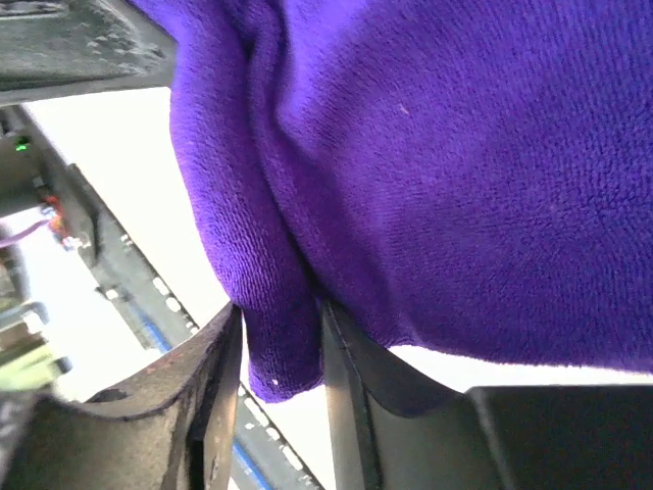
Does point [249, 203] lie farther from the camera than point [505, 51]?
=> yes
Using depth, how far is point [249, 203] from point [511, 262]?
=> Somewhere around 7.1 centimetres.
What's the distance from my viewpoint to point [651, 97]?
=> Its depth is about 8.1 centimetres.
How far from the camera would you say point [559, 176] is?
=> The camera is 9.4 centimetres from point [559, 176].
